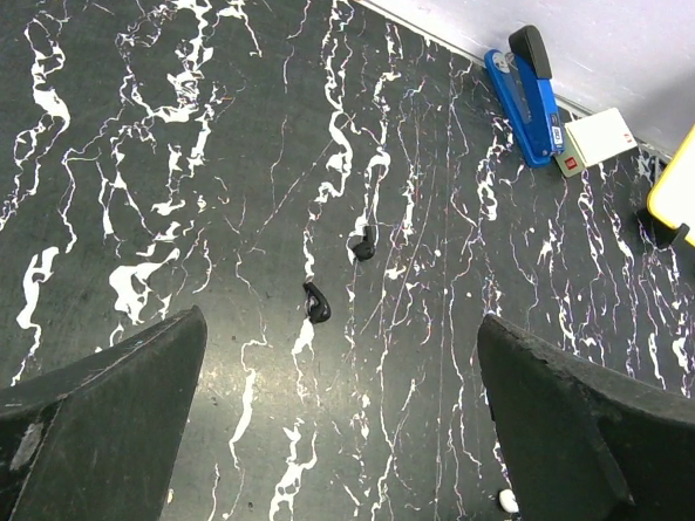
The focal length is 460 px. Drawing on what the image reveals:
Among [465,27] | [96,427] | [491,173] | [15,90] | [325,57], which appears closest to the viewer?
[96,427]

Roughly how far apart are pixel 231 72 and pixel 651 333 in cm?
53.7

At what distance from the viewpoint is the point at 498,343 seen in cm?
12.7

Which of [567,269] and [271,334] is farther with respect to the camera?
[567,269]

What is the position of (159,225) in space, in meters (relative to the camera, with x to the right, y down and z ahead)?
(-0.132, -0.025, 0.321)

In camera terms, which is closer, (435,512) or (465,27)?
(435,512)

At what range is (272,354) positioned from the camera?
0.330 metres

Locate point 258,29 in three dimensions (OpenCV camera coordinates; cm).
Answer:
(-8.0, -20.7, 41.0)

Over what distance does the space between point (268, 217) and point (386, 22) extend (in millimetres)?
275

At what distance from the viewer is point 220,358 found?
313mm

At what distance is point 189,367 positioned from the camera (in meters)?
0.134

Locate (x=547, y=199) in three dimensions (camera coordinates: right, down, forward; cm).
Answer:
(22.8, -6.9, 52.3)

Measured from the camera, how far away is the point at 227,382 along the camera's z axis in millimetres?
311

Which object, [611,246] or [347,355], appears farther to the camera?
[611,246]

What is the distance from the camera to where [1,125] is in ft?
0.965

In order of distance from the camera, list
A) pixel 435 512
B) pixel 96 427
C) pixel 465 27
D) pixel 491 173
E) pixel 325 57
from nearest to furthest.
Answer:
pixel 96 427, pixel 435 512, pixel 325 57, pixel 491 173, pixel 465 27

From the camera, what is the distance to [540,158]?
52.4cm

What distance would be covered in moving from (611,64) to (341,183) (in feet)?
1.331

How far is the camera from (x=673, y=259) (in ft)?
1.983

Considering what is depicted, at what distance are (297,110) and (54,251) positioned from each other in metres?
0.222

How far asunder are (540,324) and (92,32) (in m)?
0.467

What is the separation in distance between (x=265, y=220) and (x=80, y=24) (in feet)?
0.655

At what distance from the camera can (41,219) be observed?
28.9 centimetres
